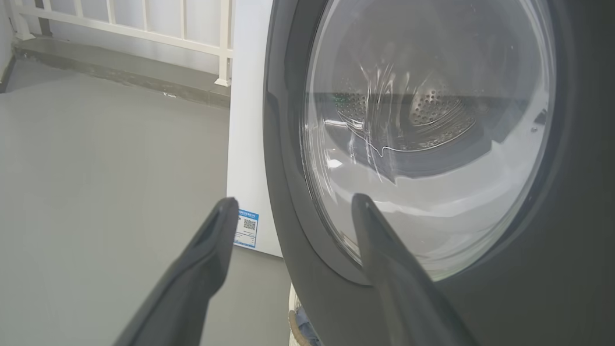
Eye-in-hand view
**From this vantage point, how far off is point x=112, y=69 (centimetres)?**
Maybe 125.3 cm.

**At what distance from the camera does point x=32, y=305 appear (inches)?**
I'd estimate 19.4 in.

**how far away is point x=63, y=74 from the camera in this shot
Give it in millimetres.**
Maybe 1273 mm.

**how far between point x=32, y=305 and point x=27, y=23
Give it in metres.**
Somewhere around 1.571 m.

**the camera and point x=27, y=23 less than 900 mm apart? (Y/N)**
N

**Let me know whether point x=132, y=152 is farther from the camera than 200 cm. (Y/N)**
N

